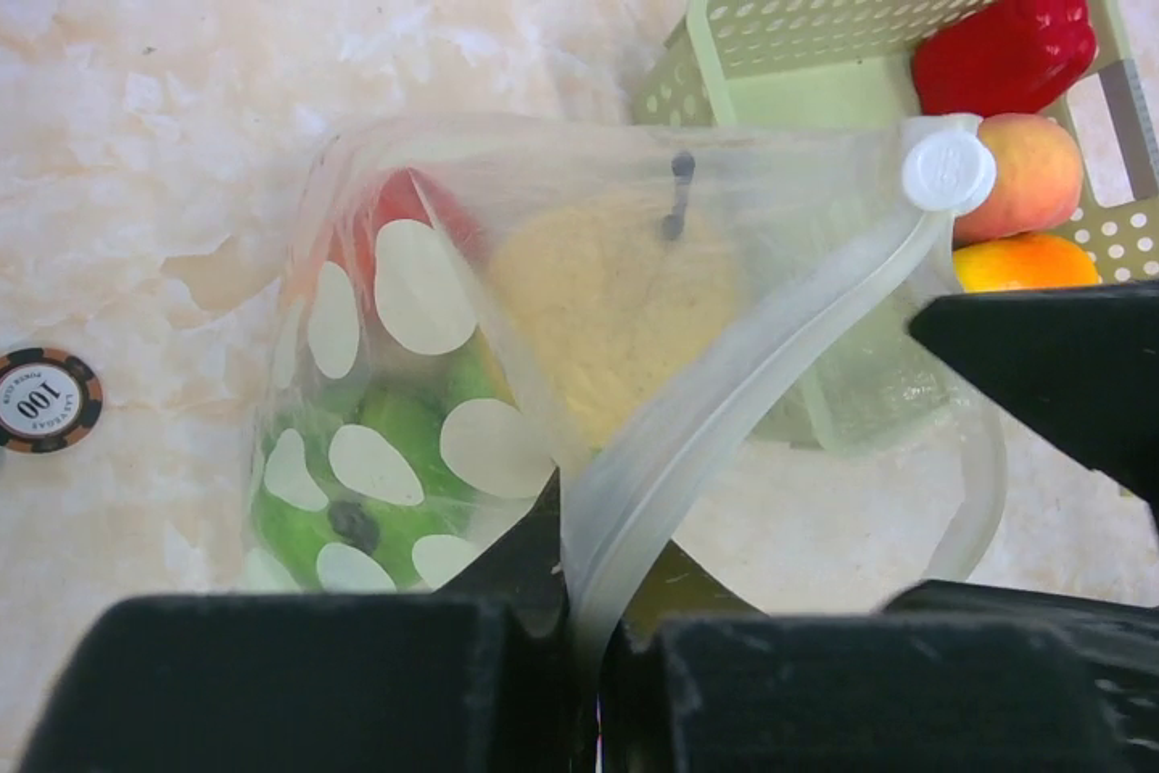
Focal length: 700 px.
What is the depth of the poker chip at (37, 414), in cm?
26.0
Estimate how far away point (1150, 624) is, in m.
0.091
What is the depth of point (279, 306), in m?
0.291
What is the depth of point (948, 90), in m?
0.418
